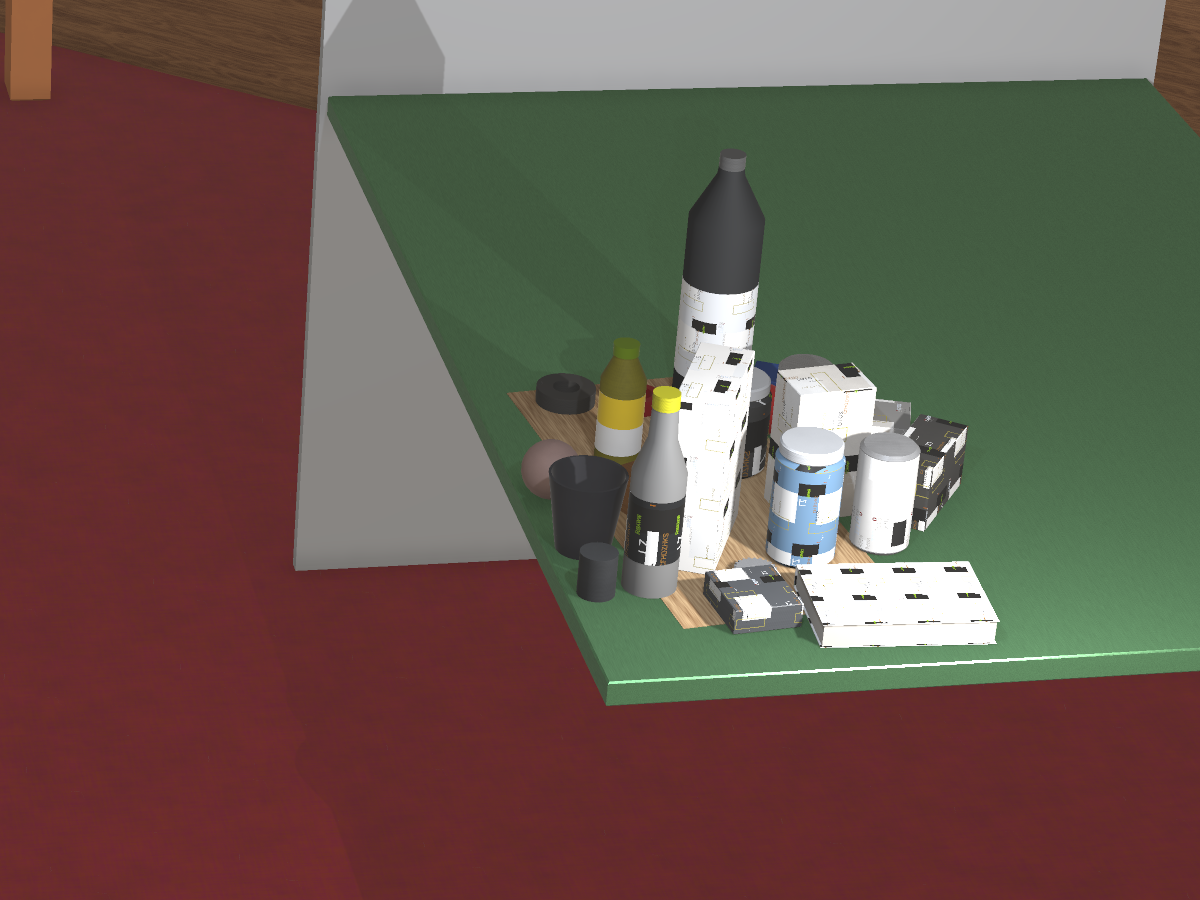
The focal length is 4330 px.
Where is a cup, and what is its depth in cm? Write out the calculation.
Position in the image: (585, 501)
Endpoints: (552, 507), (620, 507)
Size in pixels = 620 - 552 = 68 px
Real size: about 7.3 cm
Distance from the camera = focal length * real size / size in pixels = 4330 * 7.3 / 68 = 464.8 cm
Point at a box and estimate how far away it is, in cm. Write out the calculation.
Position in the image: (753, 599)
Endpoints: (711, 603), (795, 594)
Size in pixels = sqrt((795 - 711)^2 + (603 - 594)^2) = 84 px
Real size: about 8.9 cm
Distance from the camera = focal length * real size / size in pixels = 4330 * 8.9 / 84 = 458.8 cm
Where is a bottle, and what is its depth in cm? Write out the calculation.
Position in the image: (621, 404)
Endpoints: (616, 461), (627, 337)
Size in pixels = sqrt((627 - 616)^2 + (461 - 337)^2) = 124 px
Real size: about 14.4 cm
Distance from the camera = focal length * real size / size in pixels = 4330 * 14.4 / 124 = 502.8 cm
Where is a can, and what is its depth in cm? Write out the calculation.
Position in the image: (884, 493)
Endpoints: (876, 554), (892, 433)
Size in pixels = sqrt((892 - 876)^2 + (554 - 433)^2) = 122 px
Real size: about 13.4 cm
Distance from the camera = focal length * real size / size in pixels = 4330 * 13.4 / 122 = 475.6 cm
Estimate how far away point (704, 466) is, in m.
4.611
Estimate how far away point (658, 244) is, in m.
5.427
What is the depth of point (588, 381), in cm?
502.2
